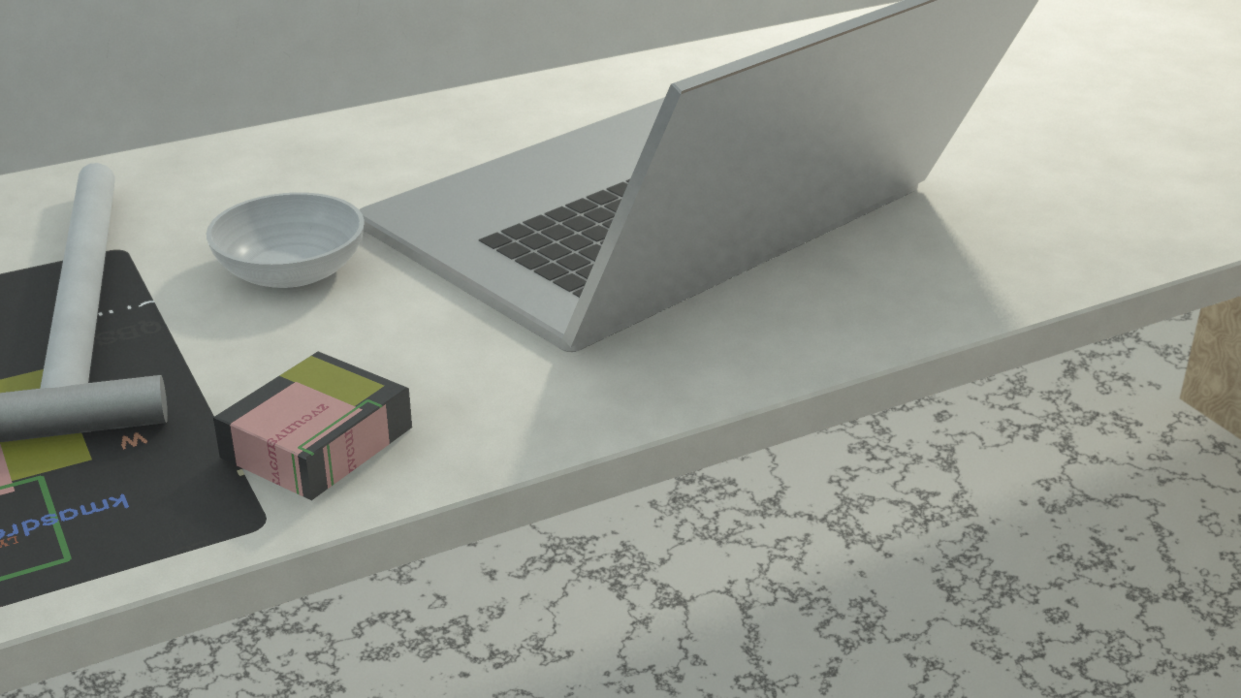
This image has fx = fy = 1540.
How far from the camera would you say the bowl at x=286, y=237 is? Estimated at 103.4 centimetres.
Can you tell how far the hammer at x=76, y=340 is from the camera? It's roughly 89.0 centimetres from the lens.
The laptop at x=706, y=172 is how far from the camera? I'd say 85.3 centimetres.
What's the distance to the box at x=313, y=424 from the camera position? The depth is 81.3 centimetres.
Please tell me whether the surface at x=922, y=408 or the surface at x=913, y=678 is farther from the camera. The more distant is the surface at x=922, y=408.
depth check: the surface at x=238, y=461 beyond the surface at x=288, y=228? No
